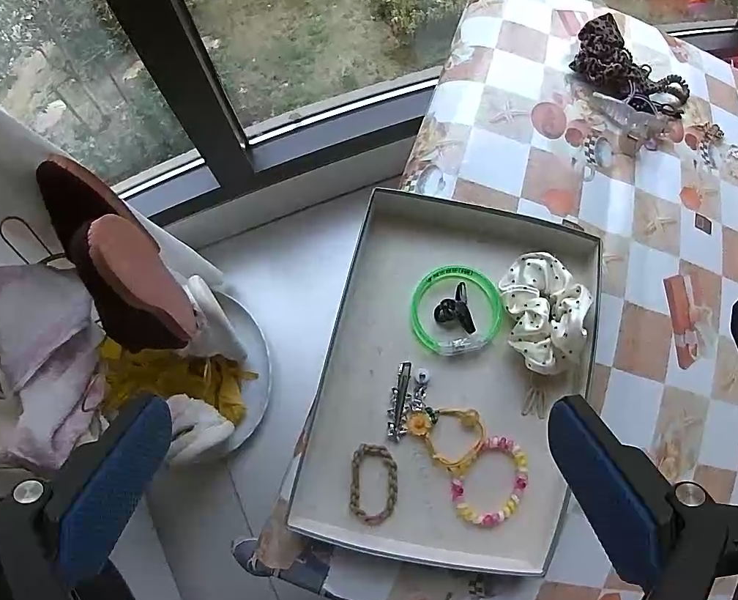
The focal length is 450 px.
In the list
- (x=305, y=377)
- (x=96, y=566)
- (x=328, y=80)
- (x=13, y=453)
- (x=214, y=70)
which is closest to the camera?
(x=96, y=566)

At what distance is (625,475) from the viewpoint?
77 mm

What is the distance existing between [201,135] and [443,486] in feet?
2.188

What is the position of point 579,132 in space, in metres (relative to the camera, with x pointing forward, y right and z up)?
(0.435, 0.234, 0.179)

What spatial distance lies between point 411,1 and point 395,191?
1.693 feet

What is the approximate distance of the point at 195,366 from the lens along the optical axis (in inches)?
33.27

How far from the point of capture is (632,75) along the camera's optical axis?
1.415 feet

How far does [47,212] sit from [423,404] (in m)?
0.532

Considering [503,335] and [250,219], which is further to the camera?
[250,219]

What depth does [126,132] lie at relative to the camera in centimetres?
78.1

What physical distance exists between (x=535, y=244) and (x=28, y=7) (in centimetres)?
78.0

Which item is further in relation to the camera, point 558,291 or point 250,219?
point 250,219

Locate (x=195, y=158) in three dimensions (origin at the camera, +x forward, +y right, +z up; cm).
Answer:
(89.3, -37.5, 30.2)

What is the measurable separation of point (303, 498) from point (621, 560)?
0.314 meters

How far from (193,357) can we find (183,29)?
593mm

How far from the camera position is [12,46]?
478 millimetres

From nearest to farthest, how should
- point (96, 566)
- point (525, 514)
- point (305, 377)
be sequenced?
point (96, 566)
point (525, 514)
point (305, 377)

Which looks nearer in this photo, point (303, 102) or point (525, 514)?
point (525, 514)

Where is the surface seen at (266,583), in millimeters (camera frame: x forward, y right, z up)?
(824, -216, -619)

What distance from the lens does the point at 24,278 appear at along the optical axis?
1.506 ft

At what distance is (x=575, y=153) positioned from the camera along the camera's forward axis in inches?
16.83

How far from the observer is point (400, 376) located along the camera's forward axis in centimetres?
36.3

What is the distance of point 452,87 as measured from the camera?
0.462 m
